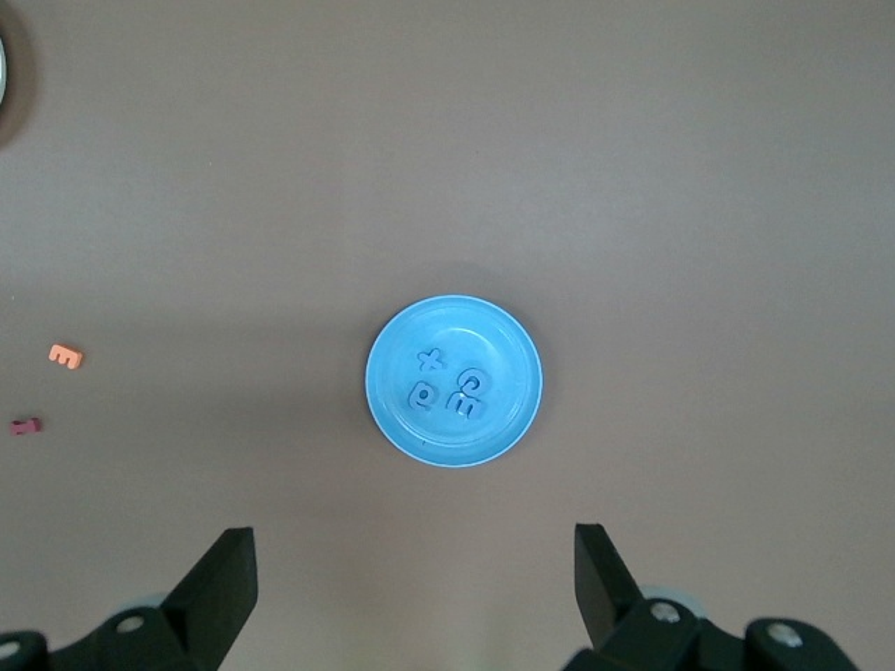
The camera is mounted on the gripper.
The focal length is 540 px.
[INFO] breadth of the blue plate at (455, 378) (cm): 20
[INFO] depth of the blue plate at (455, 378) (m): 0.62
